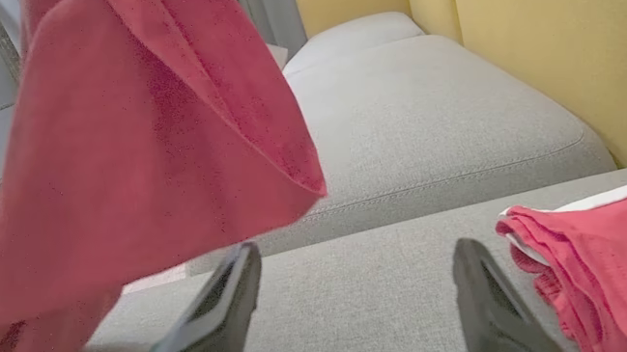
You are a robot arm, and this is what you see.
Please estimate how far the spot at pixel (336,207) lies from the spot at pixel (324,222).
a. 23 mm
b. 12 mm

a

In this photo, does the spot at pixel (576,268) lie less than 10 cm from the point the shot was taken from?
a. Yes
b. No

b

